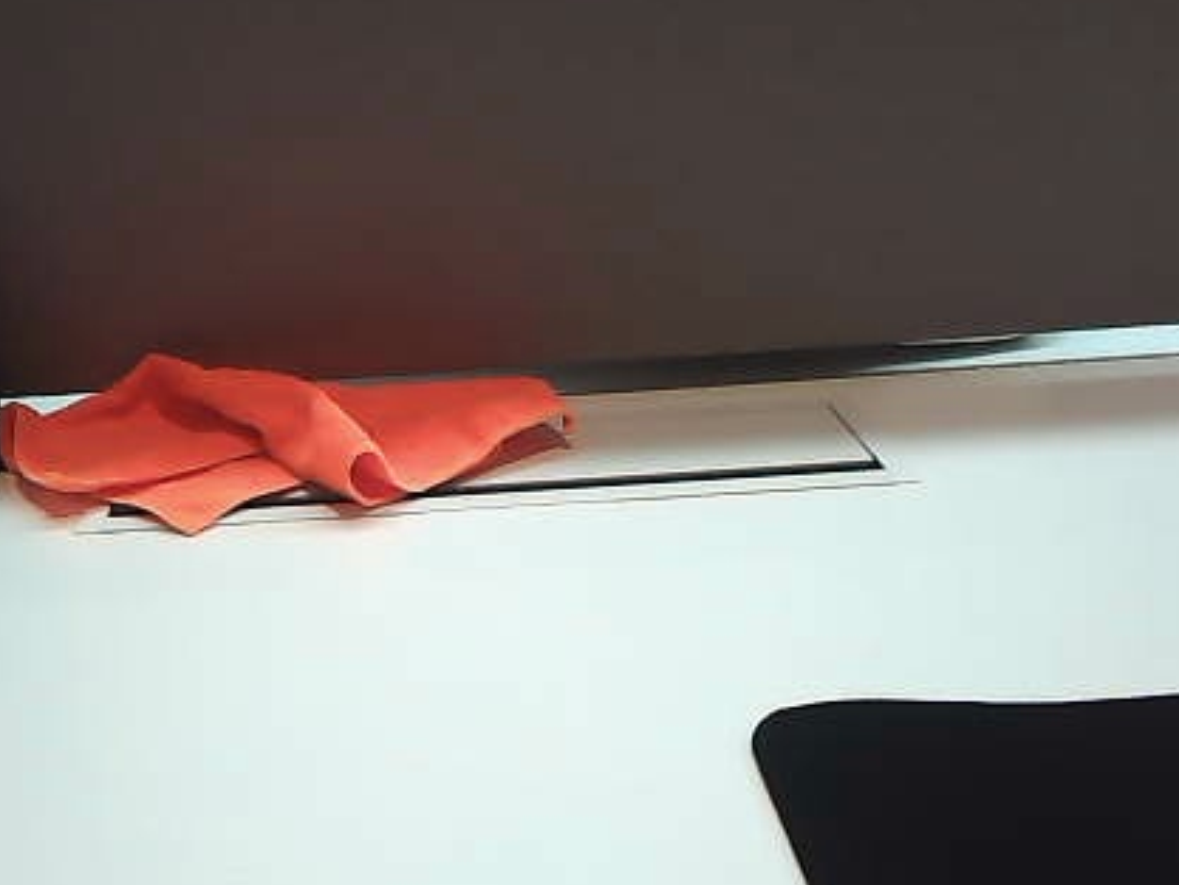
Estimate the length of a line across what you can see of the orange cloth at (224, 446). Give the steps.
Physical size ~ 25.4 cm
Edge pixels: (0, 433), (485, 463)
Apparent size = sqrt((485 - 0)**2 + (463 - 433)**2) = 486 px
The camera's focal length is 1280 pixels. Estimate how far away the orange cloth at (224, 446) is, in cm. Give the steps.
Depth = focal length * physical size / apparent size = 1280 * 25.4 / 486 = 66.9 cm
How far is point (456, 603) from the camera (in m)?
0.520
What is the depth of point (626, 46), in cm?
64.2
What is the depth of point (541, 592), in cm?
52.3
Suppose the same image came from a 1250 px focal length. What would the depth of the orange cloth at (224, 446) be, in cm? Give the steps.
Depth = focal length * physical size / apparent size = 1250 * 25.4 / 486 = 65.3 cm
